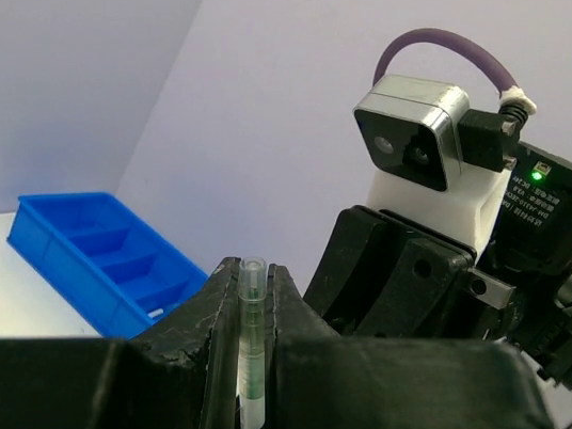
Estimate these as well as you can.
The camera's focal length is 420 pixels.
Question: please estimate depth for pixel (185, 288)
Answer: about 76.9 centimetres

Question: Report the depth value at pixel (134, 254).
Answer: about 80.4 centimetres

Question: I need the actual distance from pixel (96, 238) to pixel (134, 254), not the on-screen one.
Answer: about 8.7 centimetres

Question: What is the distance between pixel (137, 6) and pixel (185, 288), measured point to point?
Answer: about 50.5 centimetres

